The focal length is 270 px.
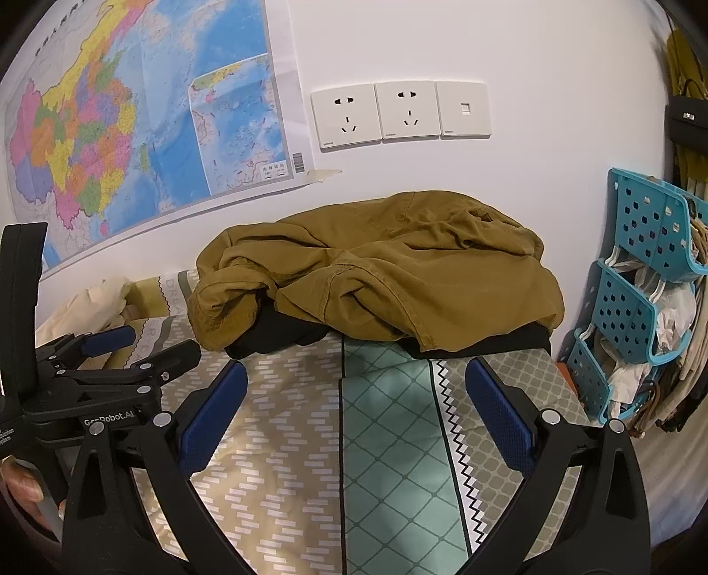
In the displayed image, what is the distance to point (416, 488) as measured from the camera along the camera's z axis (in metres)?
0.17

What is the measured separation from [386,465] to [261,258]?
0.785ft

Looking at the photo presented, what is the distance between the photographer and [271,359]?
297 millimetres

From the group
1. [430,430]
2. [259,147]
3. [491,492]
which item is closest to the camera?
[491,492]

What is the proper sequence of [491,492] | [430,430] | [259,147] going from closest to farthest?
[491,492] < [430,430] < [259,147]

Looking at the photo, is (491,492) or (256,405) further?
(256,405)

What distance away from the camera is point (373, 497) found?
6.68 inches

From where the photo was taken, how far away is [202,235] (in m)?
0.36

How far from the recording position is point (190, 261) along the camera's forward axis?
38.2 cm

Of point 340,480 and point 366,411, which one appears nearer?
point 340,480

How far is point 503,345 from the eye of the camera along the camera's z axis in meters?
0.25

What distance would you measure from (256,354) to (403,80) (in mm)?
359

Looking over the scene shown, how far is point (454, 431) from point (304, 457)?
13.2 cm

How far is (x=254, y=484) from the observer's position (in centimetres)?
18.6

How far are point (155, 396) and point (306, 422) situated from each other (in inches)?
5.97

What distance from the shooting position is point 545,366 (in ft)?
0.77

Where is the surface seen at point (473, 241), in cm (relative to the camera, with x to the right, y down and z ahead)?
(12.4, -5.7, 27.8)

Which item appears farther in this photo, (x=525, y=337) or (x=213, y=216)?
(x=213, y=216)

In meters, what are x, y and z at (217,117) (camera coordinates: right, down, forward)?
(-0.174, -0.216, 0.253)

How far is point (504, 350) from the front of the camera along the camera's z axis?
0.26 metres

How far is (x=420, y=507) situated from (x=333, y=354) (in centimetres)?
18.1

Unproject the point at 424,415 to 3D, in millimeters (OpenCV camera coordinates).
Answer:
(57, 109, 223)

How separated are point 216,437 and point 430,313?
17.8cm
